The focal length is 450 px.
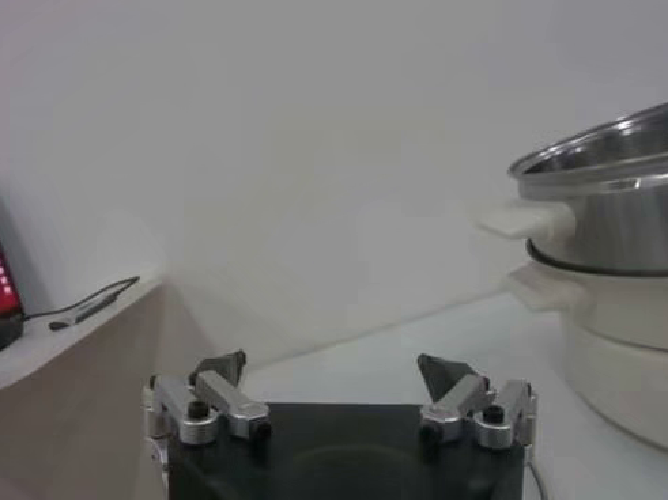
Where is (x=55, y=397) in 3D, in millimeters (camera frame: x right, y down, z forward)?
(-517, 273, 801)

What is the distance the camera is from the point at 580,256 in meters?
0.33

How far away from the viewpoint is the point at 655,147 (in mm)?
450

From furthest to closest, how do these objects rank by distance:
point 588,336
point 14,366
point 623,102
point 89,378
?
1. point 89,378
2. point 623,102
3. point 14,366
4. point 588,336

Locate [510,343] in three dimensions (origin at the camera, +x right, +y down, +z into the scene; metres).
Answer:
(0.219, 0.116, 0.563)

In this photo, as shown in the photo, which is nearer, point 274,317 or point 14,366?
point 14,366

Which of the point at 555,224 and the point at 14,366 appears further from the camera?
the point at 14,366

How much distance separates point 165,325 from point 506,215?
604mm

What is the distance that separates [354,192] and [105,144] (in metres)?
0.40

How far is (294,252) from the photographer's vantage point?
2.352 feet

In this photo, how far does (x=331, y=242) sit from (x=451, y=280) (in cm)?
20.0

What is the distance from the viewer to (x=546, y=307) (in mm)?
344

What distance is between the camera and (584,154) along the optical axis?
0.45m

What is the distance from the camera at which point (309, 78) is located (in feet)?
2.17

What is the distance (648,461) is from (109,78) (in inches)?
31.03

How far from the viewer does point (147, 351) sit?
0.77 meters

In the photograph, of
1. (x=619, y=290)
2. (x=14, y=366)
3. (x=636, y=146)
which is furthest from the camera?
(x=636, y=146)

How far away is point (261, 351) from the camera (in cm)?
75.5

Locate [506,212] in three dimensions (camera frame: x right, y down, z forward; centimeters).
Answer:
(13.7, -3.0, 36.1)

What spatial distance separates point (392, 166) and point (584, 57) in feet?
1.00

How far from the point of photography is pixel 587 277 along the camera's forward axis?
0.32 metres

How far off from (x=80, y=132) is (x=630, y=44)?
821 mm
